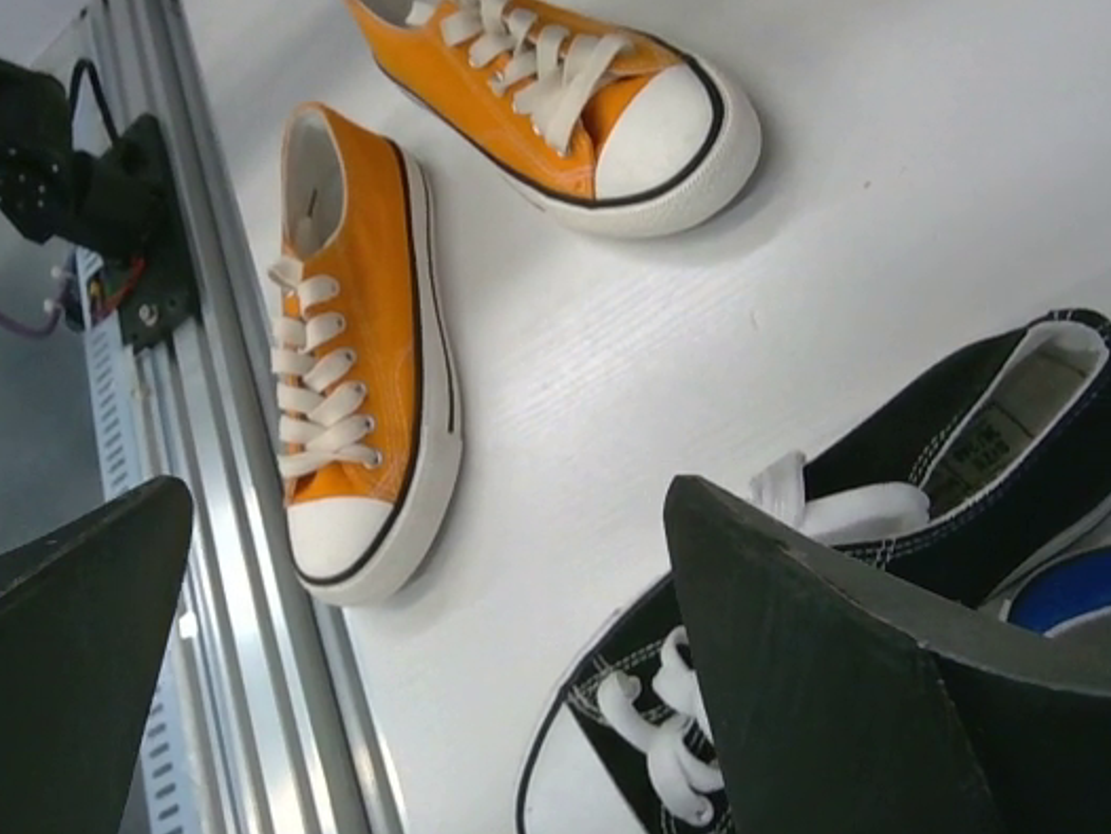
Is the orange shoe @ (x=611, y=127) less likely than the white toe cap @ (x=664, y=127) to fit entirely within the robot hand? yes
If the black sneaker rolls and bumps the white toe cap @ (x=664, y=127), does the white toe cap @ (x=664, y=127) get pushed left or right as the camera sees it? left
Sliding the black sneaker straight sideways out of the frame, which way is the longer trip, right or left? left
Which should you avoid if you want the larger object, the orange shoe or the white toe cap @ (x=664, y=127)? the white toe cap
